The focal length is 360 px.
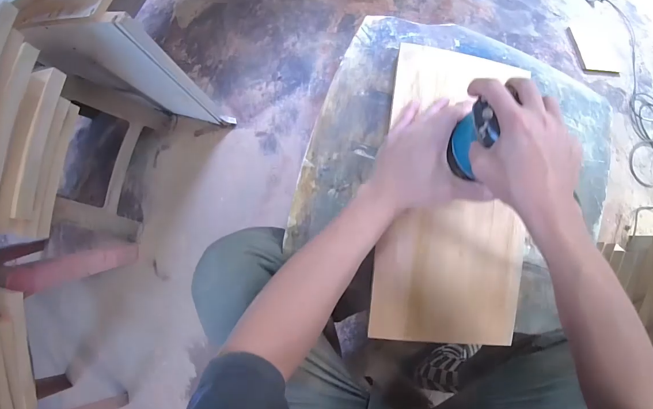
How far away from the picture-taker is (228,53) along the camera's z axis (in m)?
0.93

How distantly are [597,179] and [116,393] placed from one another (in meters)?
1.31

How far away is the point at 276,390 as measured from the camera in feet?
0.93

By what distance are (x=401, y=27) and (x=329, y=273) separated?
397 millimetres

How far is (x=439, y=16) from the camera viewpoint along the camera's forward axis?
0.89 m

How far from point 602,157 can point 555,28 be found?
71.7cm

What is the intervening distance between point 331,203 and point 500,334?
0.937 feet

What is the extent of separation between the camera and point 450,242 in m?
0.42

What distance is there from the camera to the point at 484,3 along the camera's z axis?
35.20 inches

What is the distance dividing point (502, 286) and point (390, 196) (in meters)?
0.20

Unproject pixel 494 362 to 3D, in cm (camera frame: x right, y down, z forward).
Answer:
(26.9, 25.4, 48.8)

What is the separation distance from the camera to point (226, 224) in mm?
860

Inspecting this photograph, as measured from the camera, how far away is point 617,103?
0.82m

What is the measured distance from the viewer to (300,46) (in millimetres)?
908

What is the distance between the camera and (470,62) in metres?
0.45

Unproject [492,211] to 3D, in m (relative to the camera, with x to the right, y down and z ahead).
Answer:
(0.213, 0.004, 0.422)

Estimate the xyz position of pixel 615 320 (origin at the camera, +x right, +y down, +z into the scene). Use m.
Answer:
(0.235, 0.088, 0.207)
